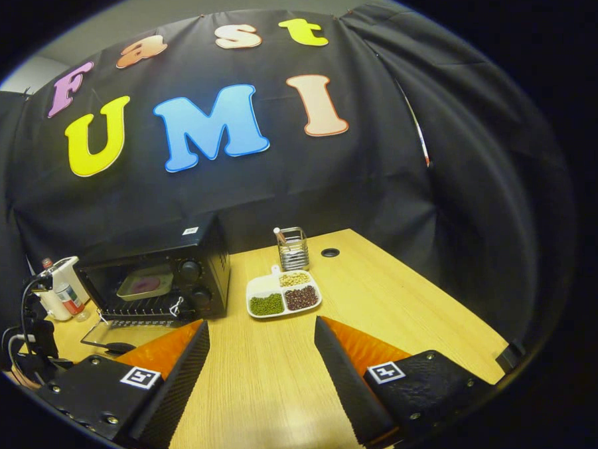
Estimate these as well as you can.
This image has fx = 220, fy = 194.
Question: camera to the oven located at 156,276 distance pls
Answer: I'd say 40.8 cm.

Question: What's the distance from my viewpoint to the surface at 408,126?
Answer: Roughly 68.1 cm from the viewpoint.

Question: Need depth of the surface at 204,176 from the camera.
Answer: About 56.2 cm from the camera.

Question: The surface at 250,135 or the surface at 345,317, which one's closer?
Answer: The closer one is the surface at 345,317.

